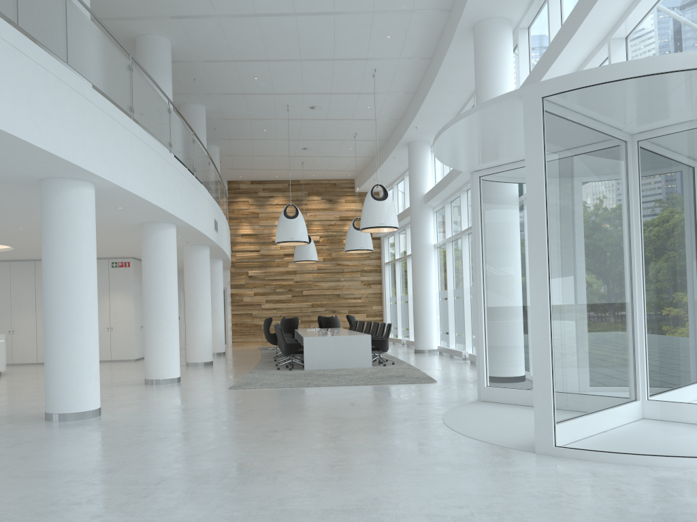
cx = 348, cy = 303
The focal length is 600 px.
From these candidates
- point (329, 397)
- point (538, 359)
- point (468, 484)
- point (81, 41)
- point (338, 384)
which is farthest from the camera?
point (338, 384)

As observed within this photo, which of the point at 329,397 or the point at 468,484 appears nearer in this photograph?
the point at 468,484

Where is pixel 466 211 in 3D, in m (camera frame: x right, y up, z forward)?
(2.96, 2.30, 15.14)

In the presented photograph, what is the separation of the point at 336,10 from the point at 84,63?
16.7 ft

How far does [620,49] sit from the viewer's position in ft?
21.9

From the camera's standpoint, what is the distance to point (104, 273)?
17886 mm

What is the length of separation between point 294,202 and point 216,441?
19.2 m

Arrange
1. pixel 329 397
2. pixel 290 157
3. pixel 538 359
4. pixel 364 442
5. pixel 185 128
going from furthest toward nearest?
pixel 290 157 → pixel 185 128 → pixel 329 397 → pixel 364 442 → pixel 538 359

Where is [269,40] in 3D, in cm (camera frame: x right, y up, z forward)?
(-157, 520, 1196)

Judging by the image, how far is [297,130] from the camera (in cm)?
1789

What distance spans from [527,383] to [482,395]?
0.70 metres

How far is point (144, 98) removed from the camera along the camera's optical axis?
375 inches

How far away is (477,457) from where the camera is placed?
203 inches

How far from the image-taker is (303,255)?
21.3 meters

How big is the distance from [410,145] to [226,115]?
5.28m

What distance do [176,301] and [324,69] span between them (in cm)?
615

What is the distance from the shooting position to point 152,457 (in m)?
5.53

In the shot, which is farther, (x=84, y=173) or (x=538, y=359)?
(x=84, y=173)

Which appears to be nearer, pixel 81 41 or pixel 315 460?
pixel 315 460

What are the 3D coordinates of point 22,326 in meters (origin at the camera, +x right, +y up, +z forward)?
(-9.57, -0.70, 17.69)

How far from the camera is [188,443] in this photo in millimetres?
6070

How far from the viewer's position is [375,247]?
81.2ft

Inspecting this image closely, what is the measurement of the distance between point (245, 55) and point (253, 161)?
8.85m
